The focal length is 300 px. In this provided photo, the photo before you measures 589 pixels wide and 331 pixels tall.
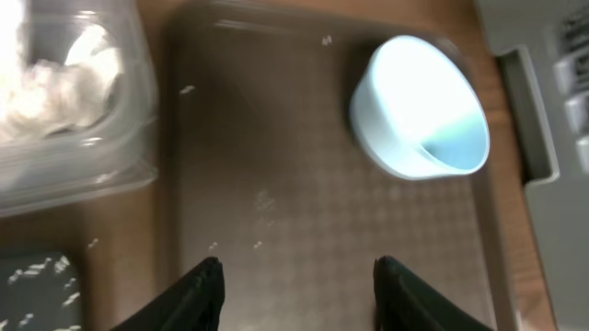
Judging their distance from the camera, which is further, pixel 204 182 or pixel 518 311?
pixel 518 311

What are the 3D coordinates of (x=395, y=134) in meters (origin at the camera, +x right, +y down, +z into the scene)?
(0.071, -0.023, 0.215)

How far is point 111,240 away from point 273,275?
0.111 meters

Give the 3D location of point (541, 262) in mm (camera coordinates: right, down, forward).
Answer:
(260, 103, 314)

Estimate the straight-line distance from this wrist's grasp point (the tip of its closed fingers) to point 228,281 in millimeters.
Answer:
132

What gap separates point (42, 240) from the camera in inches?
7.05

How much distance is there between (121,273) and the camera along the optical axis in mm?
190

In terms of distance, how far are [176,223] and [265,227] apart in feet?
0.207

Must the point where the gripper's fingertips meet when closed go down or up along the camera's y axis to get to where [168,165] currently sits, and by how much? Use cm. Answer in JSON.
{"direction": "up", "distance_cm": 3.4}

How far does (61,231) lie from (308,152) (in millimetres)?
177

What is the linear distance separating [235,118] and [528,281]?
1.102 feet

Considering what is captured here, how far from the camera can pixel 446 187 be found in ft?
0.955

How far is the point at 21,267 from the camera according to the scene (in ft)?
0.567

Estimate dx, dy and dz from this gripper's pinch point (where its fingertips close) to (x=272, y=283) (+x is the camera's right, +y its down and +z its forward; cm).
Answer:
(-1.6, 5.3, 12.4)

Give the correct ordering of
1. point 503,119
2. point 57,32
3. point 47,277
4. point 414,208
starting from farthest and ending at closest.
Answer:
point 503,119 > point 414,208 > point 57,32 > point 47,277

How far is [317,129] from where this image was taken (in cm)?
25.6

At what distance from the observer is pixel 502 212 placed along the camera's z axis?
313mm

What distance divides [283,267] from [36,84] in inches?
7.39

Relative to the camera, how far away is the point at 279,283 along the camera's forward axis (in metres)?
0.220

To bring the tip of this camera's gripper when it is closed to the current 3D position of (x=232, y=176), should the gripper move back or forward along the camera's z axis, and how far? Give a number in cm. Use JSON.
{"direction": "forward", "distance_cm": 12.9}

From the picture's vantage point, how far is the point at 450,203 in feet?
0.946

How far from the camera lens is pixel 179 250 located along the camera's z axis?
20.2 cm

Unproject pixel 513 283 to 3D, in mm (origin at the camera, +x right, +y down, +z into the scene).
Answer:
(210, 114, 287)

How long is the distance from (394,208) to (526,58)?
0.223 meters

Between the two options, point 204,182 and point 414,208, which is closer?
point 204,182

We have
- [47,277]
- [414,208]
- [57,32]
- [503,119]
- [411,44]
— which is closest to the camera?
[47,277]

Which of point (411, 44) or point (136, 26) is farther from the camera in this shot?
point (411, 44)
